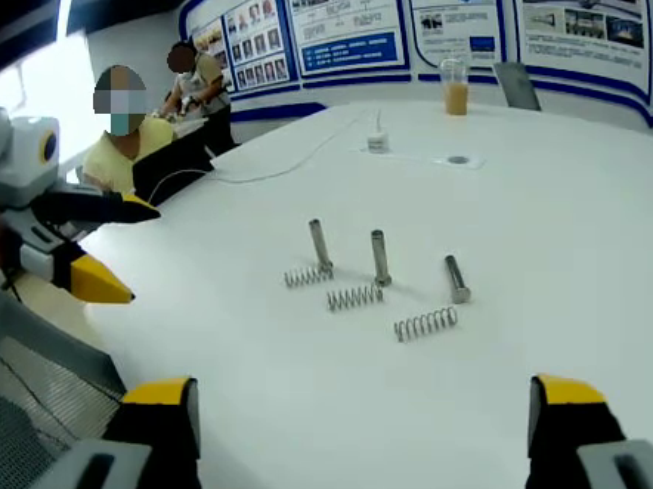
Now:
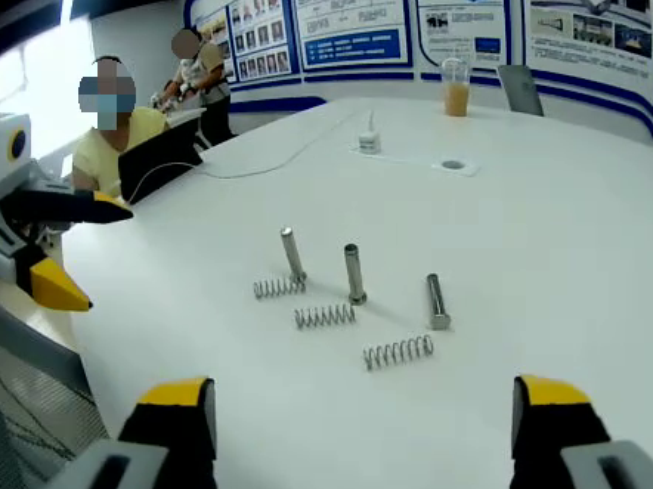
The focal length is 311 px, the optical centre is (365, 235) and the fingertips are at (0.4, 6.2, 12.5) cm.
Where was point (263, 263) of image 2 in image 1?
[291, 254]
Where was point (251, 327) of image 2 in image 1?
[284, 312]
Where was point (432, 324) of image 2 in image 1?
[454, 298]
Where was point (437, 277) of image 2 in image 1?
[454, 258]
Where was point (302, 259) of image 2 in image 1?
[328, 248]
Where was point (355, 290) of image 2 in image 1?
[380, 273]
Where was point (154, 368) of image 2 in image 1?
[189, 357]
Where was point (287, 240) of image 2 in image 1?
[314, 227]
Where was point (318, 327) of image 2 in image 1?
[348, 307]
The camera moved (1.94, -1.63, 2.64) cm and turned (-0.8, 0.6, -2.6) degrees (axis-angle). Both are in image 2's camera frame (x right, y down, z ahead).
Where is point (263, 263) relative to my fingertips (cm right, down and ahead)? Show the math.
Same point in image 1: (291, 254)
Lens distortion: too large to triangulate
Depth: about 33.7 cm
Right of the camera: about -11.5 cm
Down from the camera: about 3.2 cm
Offset = (right, down, depth) - fingertips = (-11.5, 3.2, 33.7) - (0.4, 6.2, 12.5) = (-11.9, -3.0, 21.2) cm
Between the fingers? no
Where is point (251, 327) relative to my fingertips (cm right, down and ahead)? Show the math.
Same point in image 1: (284, 312)
Lens distortion: too large to triangulate
Depth: about 25.9 cm
Right of the camera: about -10.2 cm
Down from the camera: about 8.3 cm
Offset = (right, down, depth) - fingertips = (-10.2, 8.3, 25.9) - (0.4, 6.2, 12.5) = (-10.6, 2.1, 13.4) cm
Between the fingers? no
